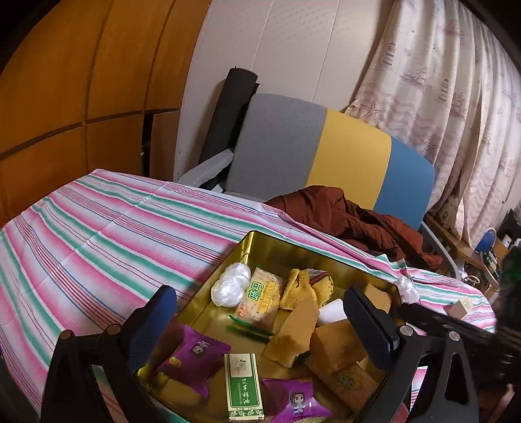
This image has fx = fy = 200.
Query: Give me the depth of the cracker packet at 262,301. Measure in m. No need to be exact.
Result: 0.25 meters
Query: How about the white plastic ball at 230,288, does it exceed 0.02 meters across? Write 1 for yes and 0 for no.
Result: 1
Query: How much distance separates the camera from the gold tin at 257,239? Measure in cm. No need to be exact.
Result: 33 centimeters
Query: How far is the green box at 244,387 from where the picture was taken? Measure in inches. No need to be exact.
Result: 5 inches
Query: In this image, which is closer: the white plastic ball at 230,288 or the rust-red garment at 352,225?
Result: the white plastic ball
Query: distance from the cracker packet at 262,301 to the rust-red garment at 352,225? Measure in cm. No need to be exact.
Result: 40 centimeters
